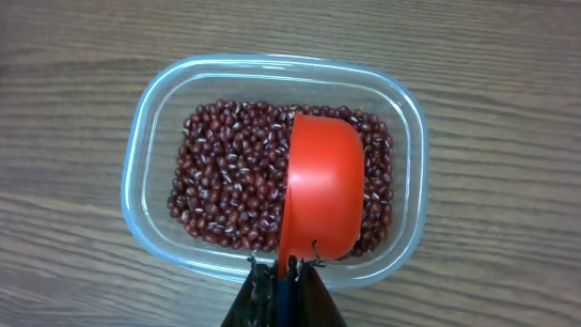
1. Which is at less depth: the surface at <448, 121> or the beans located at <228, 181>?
beans located at <228, 181>
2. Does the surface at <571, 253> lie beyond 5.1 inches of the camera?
yes
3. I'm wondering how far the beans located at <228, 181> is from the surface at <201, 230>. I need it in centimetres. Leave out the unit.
3.2
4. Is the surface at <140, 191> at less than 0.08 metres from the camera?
no
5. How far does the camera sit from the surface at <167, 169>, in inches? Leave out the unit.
8.4
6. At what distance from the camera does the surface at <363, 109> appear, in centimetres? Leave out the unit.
21.2
